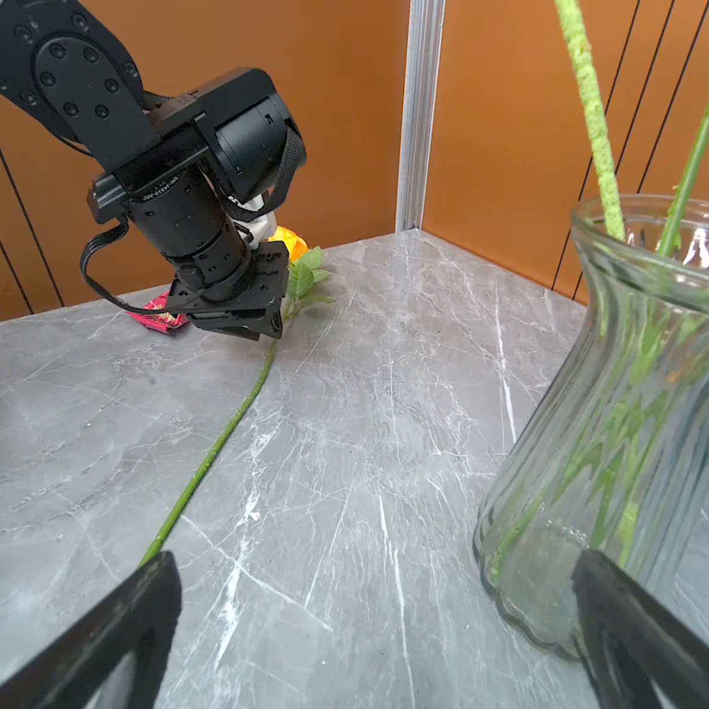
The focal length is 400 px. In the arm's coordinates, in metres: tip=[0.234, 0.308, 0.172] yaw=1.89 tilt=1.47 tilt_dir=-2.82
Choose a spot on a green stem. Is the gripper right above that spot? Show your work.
Green stem: at (671, 234)
Spot straight below the gripper: below the picture
Offset right in the picture ≈ 0.128 m
Offset up in the picture ≈ 0.117 m
Picture right, in the arm's axes = (cos(yaw), sin(yaw)) = (cos(1.89), sin(1.89)) = (-0.314, 0.949)
Picture up, in the arm's axes = (-sin(yaw), cos(yaw)) = (-0.949, -0.314)
Move = offset right · picture right + offset up · picture up = 0.128 · (-0.314, 0.949) + 0.117 · (-0.949, -0.314) = (-0.151, 0.085) m
Target = tip + move = (0.234, 0.308) + (-0.151, 0.085) = (0.083, 0.393) m
Distance to move = √((-0.151)² + 0.085²) = 0.173 m
Lined up (within 0.02 m)? 0.173 ≥ 0.02, so no
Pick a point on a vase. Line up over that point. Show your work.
Vase: at (608, 468)
Spot straight below the gripper: below the picture
Offset right in the picture ≈ 0.102 m
Offset up in the picture ≈ 0.063 m
Picture right, in the arm's axes = (cos(yaw), sin(yaw)) = (cos(1.89), sin(1.89)) = (-0.314, 0.949)
Picture up, in the arm's axes = (-sin(yaw), cos(yaw)) = (-0.949, -0.314)
Move = offset right · picture right + offset up · picture up = 0.102 · (-0.314, 0.949) + 0.063 · (-0.949, -0.314) = (-0.092, 0.077) m
Target = tip + move = (0.234, 0.308) + (-0.092, 0.077) = (0.142, 0.385) m
Distance to move = √((-0.092)² + 0.077²) = 0.120 m
Lined up to begin with (within 0.02 m)? 0.120 ≥ 0.02, so no
